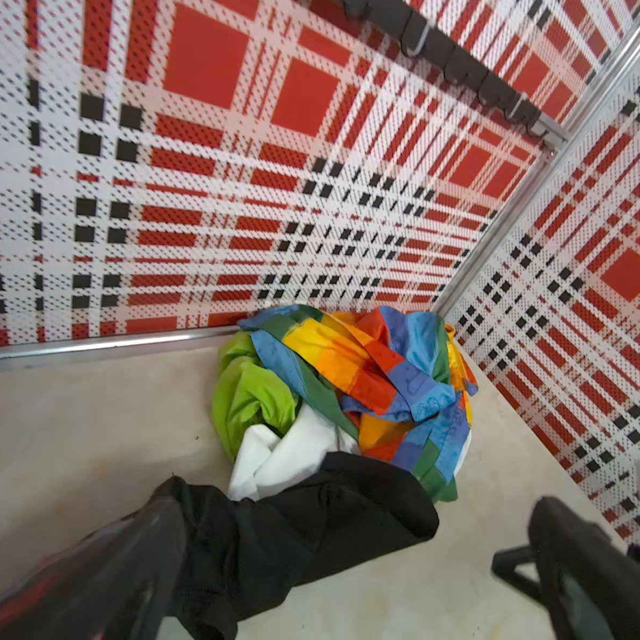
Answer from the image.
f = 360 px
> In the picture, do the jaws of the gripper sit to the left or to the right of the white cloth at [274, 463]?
right
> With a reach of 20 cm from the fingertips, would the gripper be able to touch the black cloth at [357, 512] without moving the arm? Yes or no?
no
